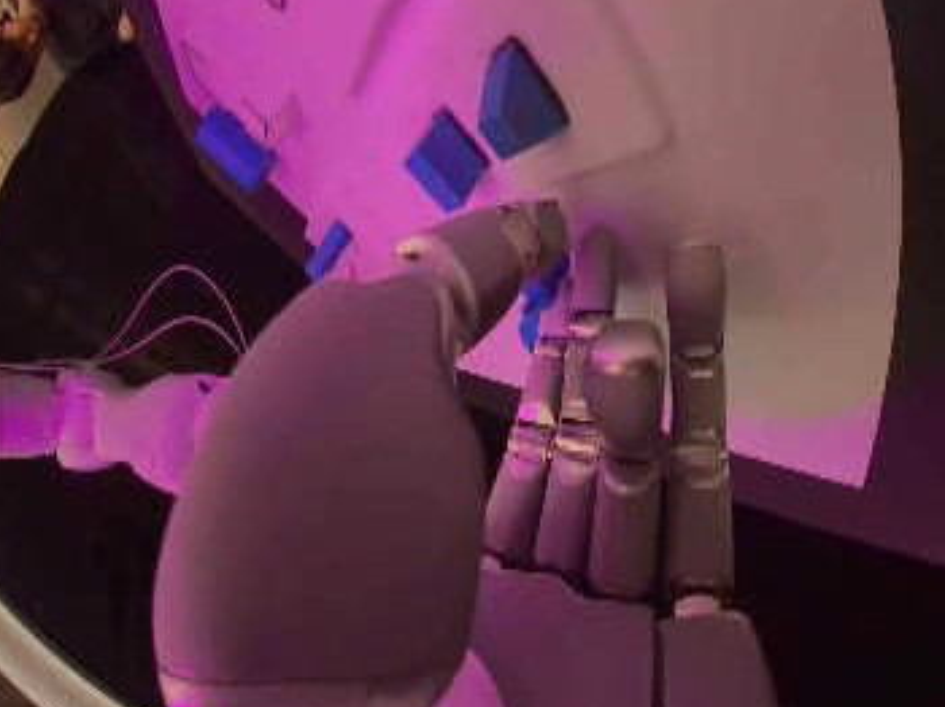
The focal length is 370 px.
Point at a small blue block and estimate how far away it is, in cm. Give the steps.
Position in the image: (519, 103)
Endpoints: (489, 67), (539, 142)
Size in pixels = √((539 - 489)² + (142 - 67)²) = 90 px
Real size ≈ 1.8 cm
Depth = focal length × real size / size in pixels = 370 × 1.8 / 90 = 7.4 cm
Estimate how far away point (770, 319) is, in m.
0.091
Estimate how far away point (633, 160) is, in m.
0.085
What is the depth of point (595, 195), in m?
0.103
